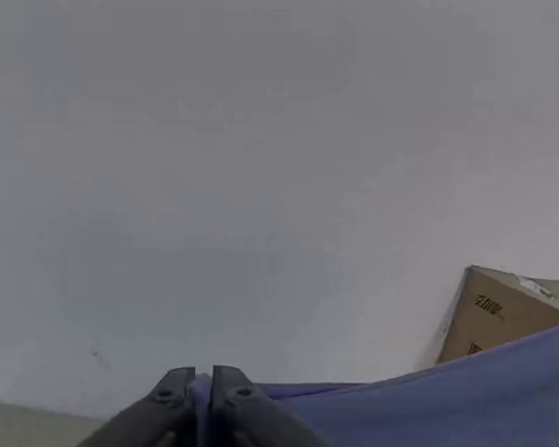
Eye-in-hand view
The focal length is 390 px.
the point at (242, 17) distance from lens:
28.5 inches
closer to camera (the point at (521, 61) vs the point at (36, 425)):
The point at (36, 425)
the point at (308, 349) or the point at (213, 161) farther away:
The point at (308, 349)
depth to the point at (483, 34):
36.3 inches
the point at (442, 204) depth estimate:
38.3 inches
